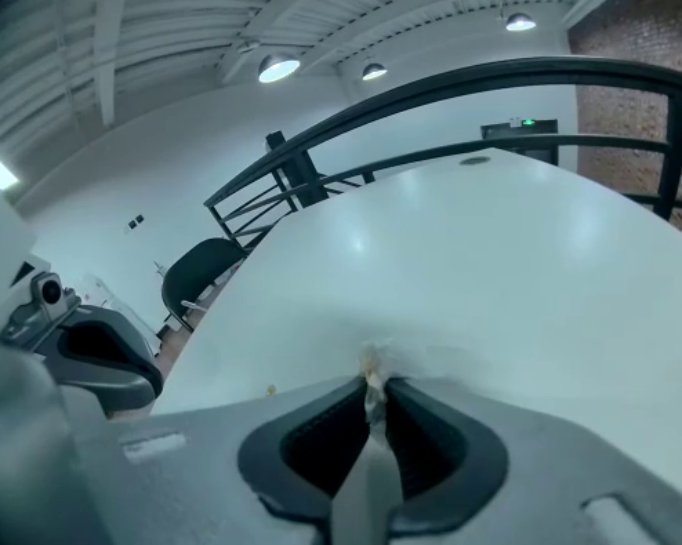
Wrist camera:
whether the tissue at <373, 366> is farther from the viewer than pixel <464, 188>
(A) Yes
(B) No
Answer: B
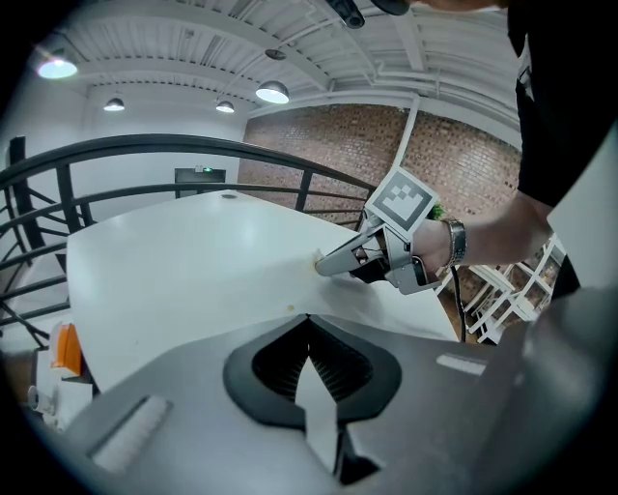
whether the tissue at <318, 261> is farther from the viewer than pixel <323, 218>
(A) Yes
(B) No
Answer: B
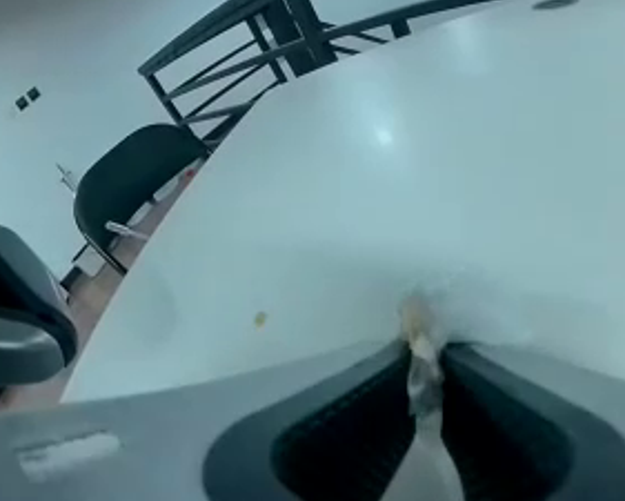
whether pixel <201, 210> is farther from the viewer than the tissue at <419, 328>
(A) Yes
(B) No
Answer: A
